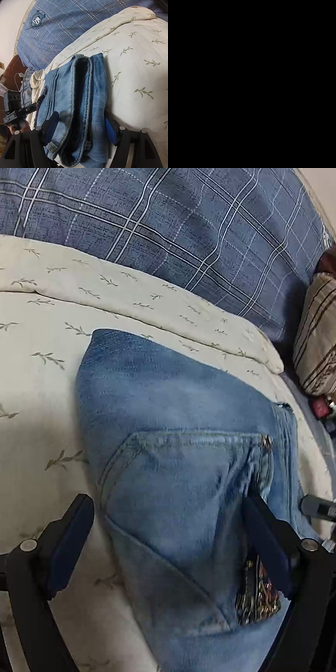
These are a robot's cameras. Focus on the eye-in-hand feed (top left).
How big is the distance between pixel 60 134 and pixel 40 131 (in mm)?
43

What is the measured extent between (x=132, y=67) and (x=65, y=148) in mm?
153

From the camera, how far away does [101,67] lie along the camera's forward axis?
0.128m

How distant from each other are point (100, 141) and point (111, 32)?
0.237 metres

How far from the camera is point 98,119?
9.4cm

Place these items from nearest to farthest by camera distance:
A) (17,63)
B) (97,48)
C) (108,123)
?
1. (108,123)
2. (97,48)
3. (17,63)

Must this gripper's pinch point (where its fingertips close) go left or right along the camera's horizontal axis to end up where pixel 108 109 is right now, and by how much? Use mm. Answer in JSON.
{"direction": "right", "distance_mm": 43}

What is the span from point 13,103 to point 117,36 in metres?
0.361

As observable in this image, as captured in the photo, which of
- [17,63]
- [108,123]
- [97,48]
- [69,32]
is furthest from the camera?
[17,63]

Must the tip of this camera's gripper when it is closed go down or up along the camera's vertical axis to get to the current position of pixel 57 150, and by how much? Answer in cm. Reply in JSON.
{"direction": "down", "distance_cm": 3.9}

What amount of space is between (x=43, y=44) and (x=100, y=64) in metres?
0.475

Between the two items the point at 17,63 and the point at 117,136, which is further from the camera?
the point at 17,63

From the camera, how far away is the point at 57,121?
0.329 feet

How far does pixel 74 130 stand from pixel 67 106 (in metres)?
0.038

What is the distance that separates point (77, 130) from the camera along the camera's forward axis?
97 mm

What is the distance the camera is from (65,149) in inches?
3.30

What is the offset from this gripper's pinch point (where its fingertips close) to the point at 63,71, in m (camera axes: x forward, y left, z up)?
(0.009, 0.029, 0.070)

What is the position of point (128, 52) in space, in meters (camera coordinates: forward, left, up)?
(0.110, -0.075, 0.053)

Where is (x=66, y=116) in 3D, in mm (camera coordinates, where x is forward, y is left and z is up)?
(108, 25, -47)

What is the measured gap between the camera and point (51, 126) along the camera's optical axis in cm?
7.8

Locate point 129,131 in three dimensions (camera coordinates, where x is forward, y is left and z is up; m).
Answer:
(0.062, -0.049, -0.048)

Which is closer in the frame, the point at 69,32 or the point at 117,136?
the point at 117,136

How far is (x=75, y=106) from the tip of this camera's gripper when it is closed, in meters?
0.021

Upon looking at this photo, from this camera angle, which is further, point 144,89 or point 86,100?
point 86,100

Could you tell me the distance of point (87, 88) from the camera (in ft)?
0.378

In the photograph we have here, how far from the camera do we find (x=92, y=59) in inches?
5.39

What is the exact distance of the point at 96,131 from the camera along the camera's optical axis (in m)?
0.087
